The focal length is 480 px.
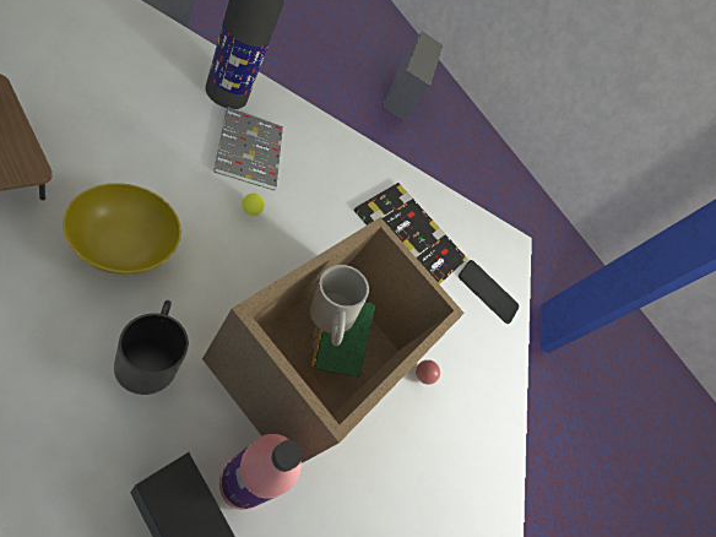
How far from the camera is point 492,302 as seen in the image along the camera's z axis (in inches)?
40.90

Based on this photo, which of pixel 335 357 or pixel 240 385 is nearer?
pixel 240 385

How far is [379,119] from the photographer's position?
2.794 meters

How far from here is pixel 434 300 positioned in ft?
2.494

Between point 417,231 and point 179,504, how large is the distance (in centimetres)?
68.5

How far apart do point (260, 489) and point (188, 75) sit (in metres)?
0.811

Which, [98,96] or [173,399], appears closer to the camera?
[173,399]

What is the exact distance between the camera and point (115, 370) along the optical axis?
2.061 ft

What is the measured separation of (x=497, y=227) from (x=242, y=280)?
2.229ft

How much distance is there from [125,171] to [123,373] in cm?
36.5

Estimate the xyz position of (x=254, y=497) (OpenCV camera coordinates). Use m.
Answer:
(-0.118, 0.260, 0.556)

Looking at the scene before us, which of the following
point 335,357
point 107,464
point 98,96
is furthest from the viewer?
point 98,96

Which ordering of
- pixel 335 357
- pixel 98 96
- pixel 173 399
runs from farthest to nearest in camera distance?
pixel 98 96
pixel 335 357
pixel 173 399

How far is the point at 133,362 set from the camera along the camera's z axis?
0.655 m

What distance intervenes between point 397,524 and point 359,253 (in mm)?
416

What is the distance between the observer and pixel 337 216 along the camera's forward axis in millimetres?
971

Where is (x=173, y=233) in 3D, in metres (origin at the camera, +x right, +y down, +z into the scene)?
(-0.284, -0.054, 0.745)

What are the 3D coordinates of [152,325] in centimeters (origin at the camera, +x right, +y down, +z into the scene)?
(-27.3, 7.6, 64.6)

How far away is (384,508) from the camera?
2.351ft

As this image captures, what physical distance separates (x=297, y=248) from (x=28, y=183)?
0.415 metres

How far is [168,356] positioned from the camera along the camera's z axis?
2.232ft

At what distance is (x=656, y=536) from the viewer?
2155mm
